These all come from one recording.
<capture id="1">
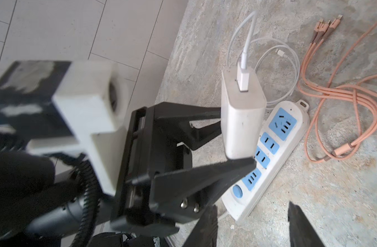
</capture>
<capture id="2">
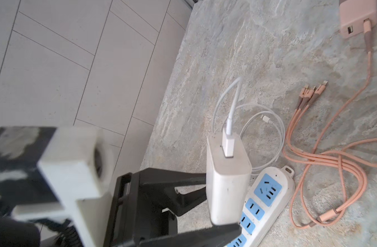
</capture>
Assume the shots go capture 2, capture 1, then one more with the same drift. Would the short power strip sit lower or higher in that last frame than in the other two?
higher
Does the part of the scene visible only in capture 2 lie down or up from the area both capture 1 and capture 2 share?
up
